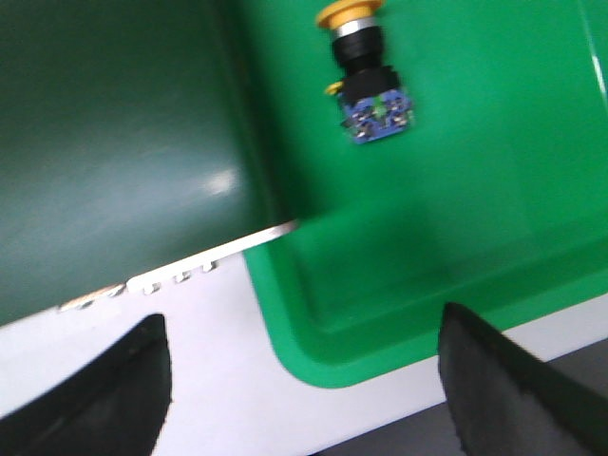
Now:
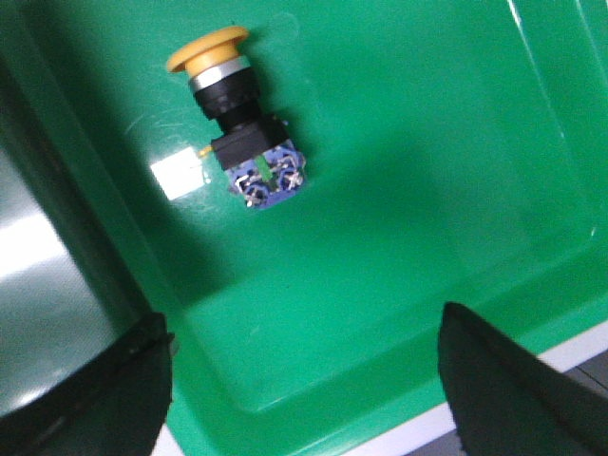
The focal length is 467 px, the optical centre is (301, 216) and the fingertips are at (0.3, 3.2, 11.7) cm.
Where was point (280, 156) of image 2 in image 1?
[393, 98]
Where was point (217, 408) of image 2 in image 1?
[298, 313]
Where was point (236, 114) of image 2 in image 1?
[362, 62]
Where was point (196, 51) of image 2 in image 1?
[342, 7]
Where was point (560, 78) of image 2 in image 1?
out of view
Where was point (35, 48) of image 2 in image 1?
out of view
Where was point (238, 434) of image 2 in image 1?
[313, 339]
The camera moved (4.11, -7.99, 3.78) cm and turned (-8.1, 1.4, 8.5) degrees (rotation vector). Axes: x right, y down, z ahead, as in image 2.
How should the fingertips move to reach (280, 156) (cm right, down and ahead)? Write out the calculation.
Match in image 1: (393, 98)
Lens distortion: small
Corrected for the turn = (393, 98) rotated by (8.1, -1.4, -8.5) degrees = (361, 13)
Shift in y = 13 − 156 = -143 px
Pixels from centre = 13 − 216 = -203 px
Depth = (focal length × move down − pixels from centre × move ahead) ÷ shift = (467 × (-7.99) − (-203) × 3.78) ÷ (-143) = (-3731.33 − (-767.34)) ÷ (-143) = -2963.99 ÷ (-143) = 20.7 cm
Right of the camera = (x − centre x) × depth ÷ focal length = (280 − 301) × 20.7 ÷ 467 = -0.9 cm
Down from the camera = (y − centre y) × depth ÷ focal length = (156 − 216) × 20.7 ÷ 467 = -2.7 cm
Offset = (right, down, depth) − fingertips = (-0.9, -2.7, 20.7) − (0.3, 3.2, 11.7) = (-1.2, -5.9, 9.0) cm
If I closed now, would that point be between the fingertips? no
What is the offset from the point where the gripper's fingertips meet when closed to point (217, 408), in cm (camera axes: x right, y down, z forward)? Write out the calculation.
Match in image 1: (298, 313)
Lens distortion: small
Corrected for the turn = (298, 313) rotated by (8.1, -1.4, -8.5) degrees = (296, 246)
Shift in y = 246 − 408 = -162 px
Pixels from centre = 246 − 216 = 30 px
Depth = (focal length × move down − pixels from centre × move ahead) ÷ shift = (467 × (-7.99) − 30 × 3.78) ÷ (-162) = (-3731.33 − 113.4) ÷ (-162) = -3844.73 ÷ (-162) = 23.7 cm
Right of the camera ≈ -4.2 cm
Down from the camera ≈ 9.6 cm
Offset = (right, down, depth) − fingertips = (-4.2, 9.6, 23.7) − (0.3, 3.2, 11.7) = (-4.5, 6.4, 12.0) cm
If I closed now, would that point be between the fingertips? no
